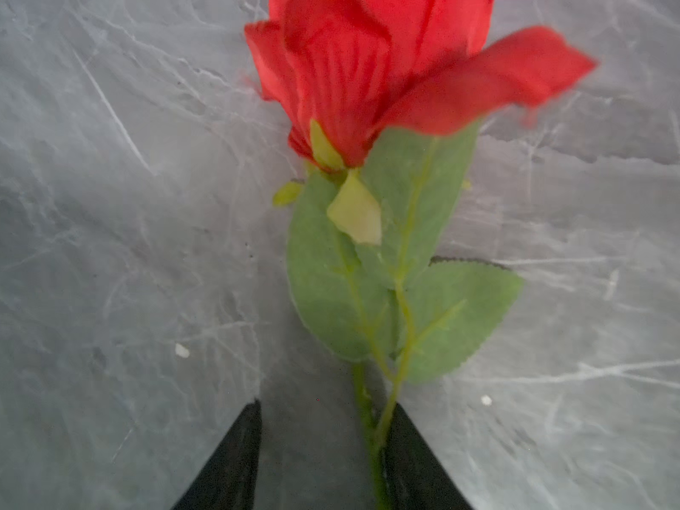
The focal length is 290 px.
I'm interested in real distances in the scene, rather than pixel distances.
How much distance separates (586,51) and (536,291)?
9.6cm

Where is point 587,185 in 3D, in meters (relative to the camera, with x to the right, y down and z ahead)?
(0.093, -0.024, 0.113)

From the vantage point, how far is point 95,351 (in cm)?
9.8

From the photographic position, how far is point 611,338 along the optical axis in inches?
4.11

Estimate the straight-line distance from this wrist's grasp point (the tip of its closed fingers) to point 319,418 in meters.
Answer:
0.003

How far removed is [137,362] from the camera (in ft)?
0.320

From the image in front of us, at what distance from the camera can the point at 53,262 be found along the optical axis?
0.102 m

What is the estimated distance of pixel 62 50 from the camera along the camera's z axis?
0.386ft

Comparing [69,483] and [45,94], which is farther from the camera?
[45,94]

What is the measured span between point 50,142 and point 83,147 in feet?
0.046

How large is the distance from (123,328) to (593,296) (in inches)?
6.69

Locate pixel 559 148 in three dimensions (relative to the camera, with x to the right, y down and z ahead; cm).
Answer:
(8.5, -3.9, 11.6)

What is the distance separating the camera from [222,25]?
12.1 cm

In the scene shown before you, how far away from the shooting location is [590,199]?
113 mm

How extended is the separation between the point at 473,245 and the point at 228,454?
0.327 ft

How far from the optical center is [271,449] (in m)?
0.094

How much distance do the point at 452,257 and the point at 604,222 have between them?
0.190 ft

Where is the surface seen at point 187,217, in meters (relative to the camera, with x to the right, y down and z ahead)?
(-0.059, -0.014, 0.107)

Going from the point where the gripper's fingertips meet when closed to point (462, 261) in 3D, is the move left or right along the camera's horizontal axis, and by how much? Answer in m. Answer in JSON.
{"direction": "right", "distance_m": 0.049}

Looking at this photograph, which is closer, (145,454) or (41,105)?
(145,454)

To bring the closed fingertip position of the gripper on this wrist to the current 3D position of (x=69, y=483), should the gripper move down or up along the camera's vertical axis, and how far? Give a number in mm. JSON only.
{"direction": "down", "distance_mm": 21}

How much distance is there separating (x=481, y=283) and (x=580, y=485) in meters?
0.067

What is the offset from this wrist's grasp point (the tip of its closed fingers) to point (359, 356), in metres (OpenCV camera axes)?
(0.012, -0.020, 0.002)

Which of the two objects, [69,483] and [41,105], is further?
[41,105]

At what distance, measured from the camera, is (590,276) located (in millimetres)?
108
